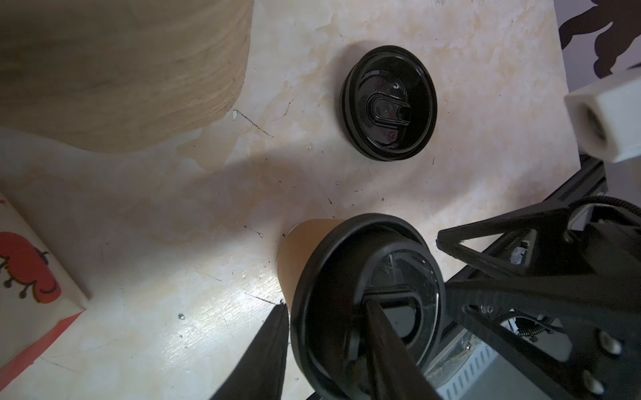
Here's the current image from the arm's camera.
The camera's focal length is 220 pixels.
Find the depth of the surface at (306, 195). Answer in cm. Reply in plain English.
It's 19.9cm away.

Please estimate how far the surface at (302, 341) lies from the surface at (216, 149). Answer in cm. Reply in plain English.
About 13.7cm apart.

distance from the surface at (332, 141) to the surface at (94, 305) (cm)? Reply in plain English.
About 20.2cm.

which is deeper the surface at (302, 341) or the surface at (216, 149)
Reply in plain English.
I think the surface at (216, 149).

